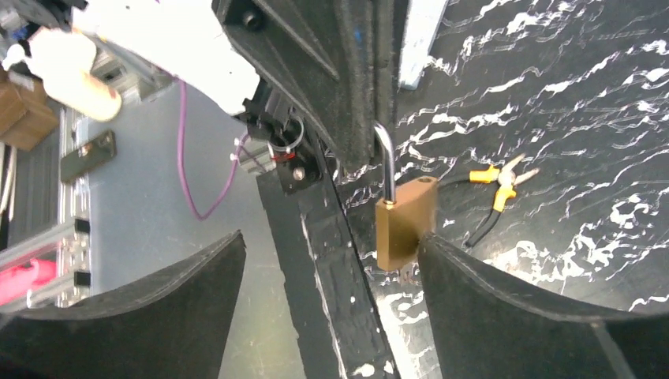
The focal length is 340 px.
Find the real distance, not the image one, between the spot at pixel x=584, y=163 and the spot at pixel x=222, y=55. Report lengths in cm.
Around 47.6 cm
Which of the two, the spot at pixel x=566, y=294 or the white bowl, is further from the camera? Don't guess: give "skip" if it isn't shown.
skip
Locate a brass padlock and estimate the distance from the camera (cm). Don't guess: give "skip" if it isn't shown.
x=404, y=224, 14.1 cm
